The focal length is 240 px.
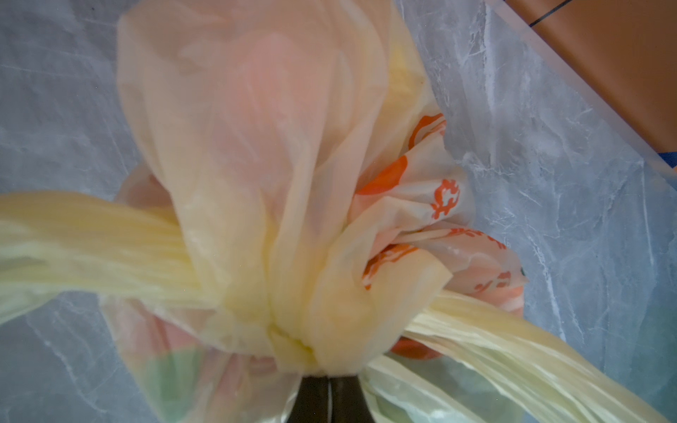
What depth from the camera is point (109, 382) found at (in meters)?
0.169

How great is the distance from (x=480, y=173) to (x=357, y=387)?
0.193 metres

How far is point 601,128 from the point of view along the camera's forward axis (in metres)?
0.218

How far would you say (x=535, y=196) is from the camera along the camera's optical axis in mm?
212

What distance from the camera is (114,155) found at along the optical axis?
157 mm

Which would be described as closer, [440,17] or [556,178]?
[440,17]

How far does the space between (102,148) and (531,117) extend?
0.330 metres

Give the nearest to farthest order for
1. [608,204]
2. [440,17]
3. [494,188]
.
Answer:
[440,17], [494,188], [608,204]

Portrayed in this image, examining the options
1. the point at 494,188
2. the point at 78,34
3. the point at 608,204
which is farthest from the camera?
the point at 608,204

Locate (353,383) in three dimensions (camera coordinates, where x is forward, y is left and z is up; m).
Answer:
(0.071, -0.007, -0.049)

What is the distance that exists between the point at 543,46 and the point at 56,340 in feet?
1.431

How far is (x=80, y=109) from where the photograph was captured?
152mm

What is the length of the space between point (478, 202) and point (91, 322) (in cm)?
30.5

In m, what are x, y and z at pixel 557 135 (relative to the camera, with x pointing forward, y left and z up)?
(0.211, -0.202, 0.060)

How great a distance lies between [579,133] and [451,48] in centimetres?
14.3

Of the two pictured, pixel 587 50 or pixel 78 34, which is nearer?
pixel 78 34

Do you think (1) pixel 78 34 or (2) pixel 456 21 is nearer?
(1) pixel 78 34

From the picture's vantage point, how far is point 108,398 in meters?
0.170

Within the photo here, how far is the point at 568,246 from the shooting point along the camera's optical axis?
0.223 m

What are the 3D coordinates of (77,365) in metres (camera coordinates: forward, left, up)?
(0.165, 0.176, -0.103)

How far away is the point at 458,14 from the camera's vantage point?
187 millimetres

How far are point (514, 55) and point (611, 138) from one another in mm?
125

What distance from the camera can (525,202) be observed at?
0.692 feet
